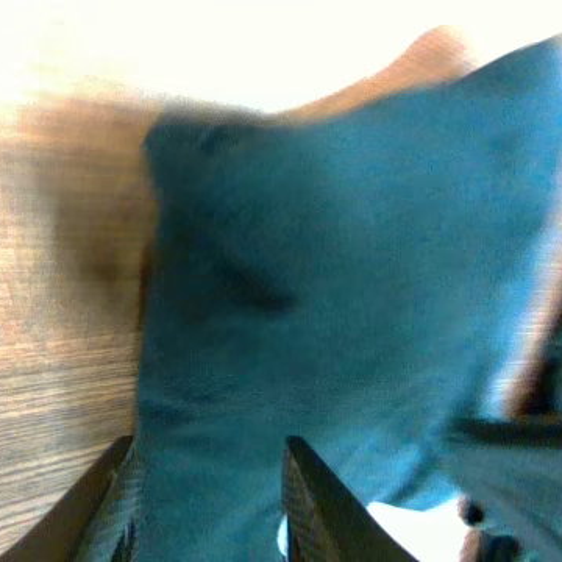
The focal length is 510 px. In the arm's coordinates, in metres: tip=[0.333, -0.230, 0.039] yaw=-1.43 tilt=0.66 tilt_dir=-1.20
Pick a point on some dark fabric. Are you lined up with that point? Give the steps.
Dark fabric: at (350, 241)
Where the gripper would land, going straight down: (93, 358)
Error right in the picture ~ 0.099 m
Error up in the picture ~ 0.019 m
Picture right, in the arm's axes = (cos(yaw), sin(yaw)) = (cos(-1.43), sin(-1.43)) = (0.140, -0.990)
Picture up, in the arm's axes = (-sin(yaw), cos(yaw)) = (0.990, 0.140)
Move = error right * picture right + error up * picture up = 0.099 * (0.140, -0.990) + 0.019 * (0.990, 0.140) = (0.033, -0.095) m
Target = tip + move = (0.333, -0.230) + (0.033, -0.095) = (0.366, -0.325) m
Length of the move = sqrt(0.033**2 + (-0.095)**2) = 0.101 m
Lined up (within 0.02 m)? 0.101 >= 0.02, so no
